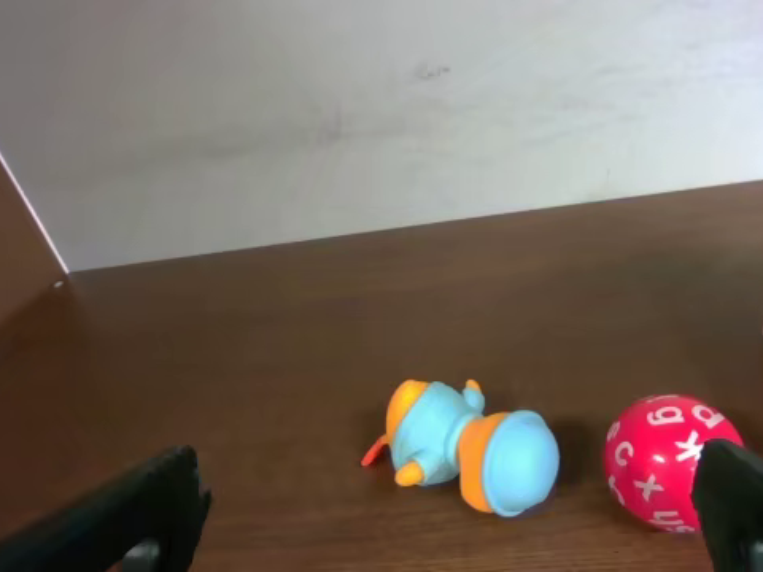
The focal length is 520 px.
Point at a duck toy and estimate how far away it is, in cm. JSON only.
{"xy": [479, 450], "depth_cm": 26.2}
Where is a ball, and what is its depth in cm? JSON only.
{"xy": [666, 461], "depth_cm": 22.9}
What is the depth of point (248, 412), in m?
0.380
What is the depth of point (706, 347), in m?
0.365
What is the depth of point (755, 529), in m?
0.078
